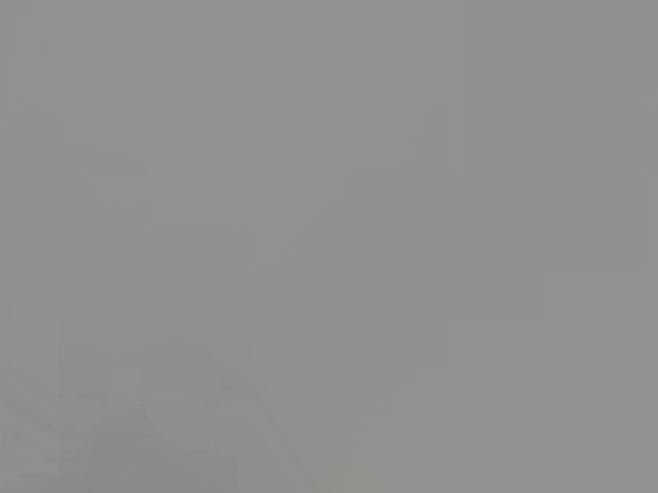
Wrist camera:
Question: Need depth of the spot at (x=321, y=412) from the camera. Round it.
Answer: The depth is 69 cm.

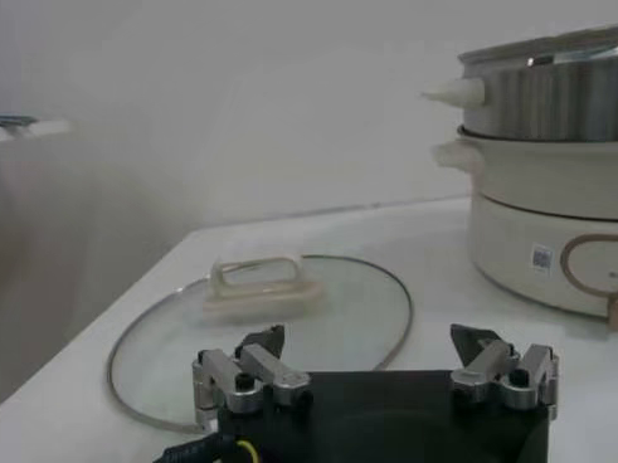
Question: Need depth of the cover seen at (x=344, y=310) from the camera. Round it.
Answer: The depth is 41 cm.

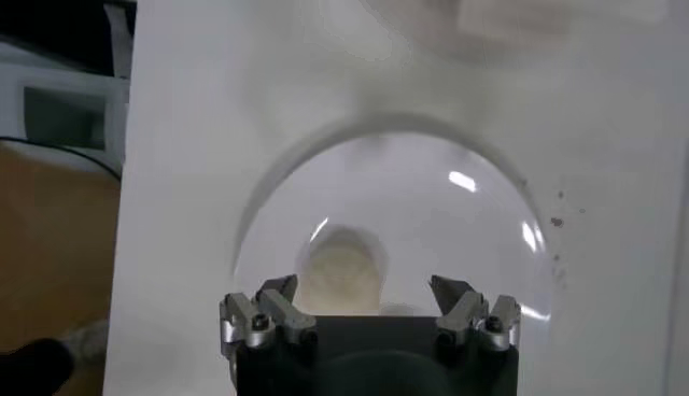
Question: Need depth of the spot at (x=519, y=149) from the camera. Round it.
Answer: The depth is 35 cm.

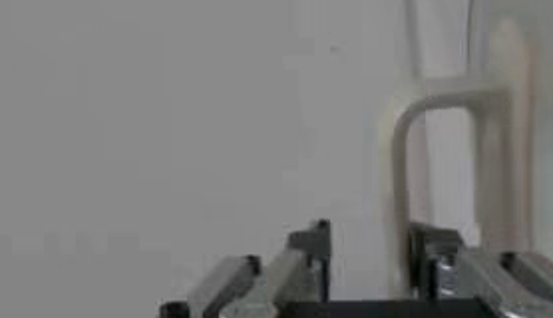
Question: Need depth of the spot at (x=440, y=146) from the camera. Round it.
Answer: The depth is 50 cm.

